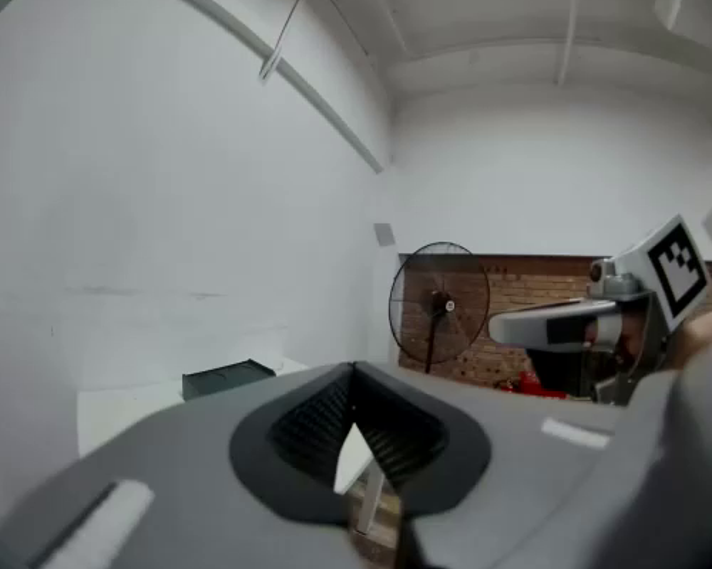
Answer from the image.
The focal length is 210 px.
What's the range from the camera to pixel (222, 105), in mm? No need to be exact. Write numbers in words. five hundred thirty-one millimetres
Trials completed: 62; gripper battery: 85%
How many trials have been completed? 62 trials
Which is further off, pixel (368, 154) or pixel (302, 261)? pixel (368, 154)
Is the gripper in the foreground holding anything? No, nothing visible
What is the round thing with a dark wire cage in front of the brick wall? It is a large fan.
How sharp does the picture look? Somewhat soft and blurry
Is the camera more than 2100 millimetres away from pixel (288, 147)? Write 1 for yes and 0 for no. 0
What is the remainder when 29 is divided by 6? The remainder is 5, since 6 times 4 is 24.
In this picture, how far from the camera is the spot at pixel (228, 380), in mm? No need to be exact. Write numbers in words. five hundred twenty-eight millimetres
